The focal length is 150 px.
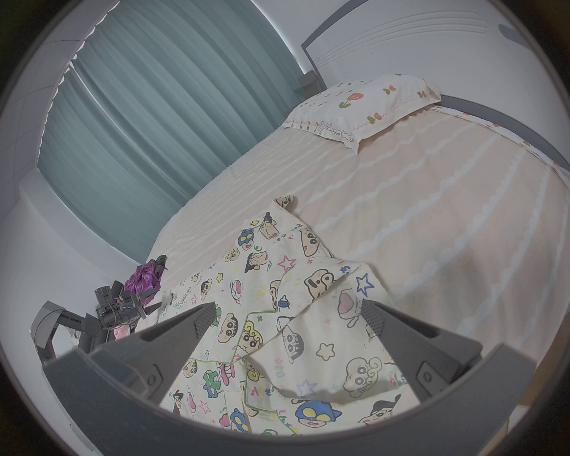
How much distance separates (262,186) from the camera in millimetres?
500

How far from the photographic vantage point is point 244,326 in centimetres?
19.5

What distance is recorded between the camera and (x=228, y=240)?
0.412 meters

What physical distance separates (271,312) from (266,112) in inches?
61.11

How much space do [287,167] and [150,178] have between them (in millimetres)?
1649

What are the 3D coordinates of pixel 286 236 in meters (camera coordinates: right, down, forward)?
(0.002, 0.013, 0.252)

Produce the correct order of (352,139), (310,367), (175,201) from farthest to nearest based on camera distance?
(175,201) → (352,139) → (310,367)

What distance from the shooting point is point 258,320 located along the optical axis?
0.198 meters

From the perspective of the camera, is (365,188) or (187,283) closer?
(365,188)

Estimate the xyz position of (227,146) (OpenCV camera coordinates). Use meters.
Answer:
(-0.540, -0.764, 1.284)

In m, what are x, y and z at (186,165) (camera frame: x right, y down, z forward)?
(-0.968, -0.618, 1.293)

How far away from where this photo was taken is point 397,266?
0.516ft

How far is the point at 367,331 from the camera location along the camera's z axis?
0.131 metres

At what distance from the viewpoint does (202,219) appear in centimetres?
66.5

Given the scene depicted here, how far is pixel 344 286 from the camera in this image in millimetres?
177

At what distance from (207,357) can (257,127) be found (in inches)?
60.95

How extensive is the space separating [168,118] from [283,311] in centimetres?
169.4

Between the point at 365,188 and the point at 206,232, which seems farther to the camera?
the point at 206,232

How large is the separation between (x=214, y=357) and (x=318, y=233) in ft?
0.934

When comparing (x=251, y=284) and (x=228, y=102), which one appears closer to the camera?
(x=251, y=284)

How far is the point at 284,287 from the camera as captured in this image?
0.203 meters

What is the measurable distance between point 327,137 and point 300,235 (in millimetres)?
372

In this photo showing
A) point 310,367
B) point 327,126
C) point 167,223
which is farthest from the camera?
point 167,223
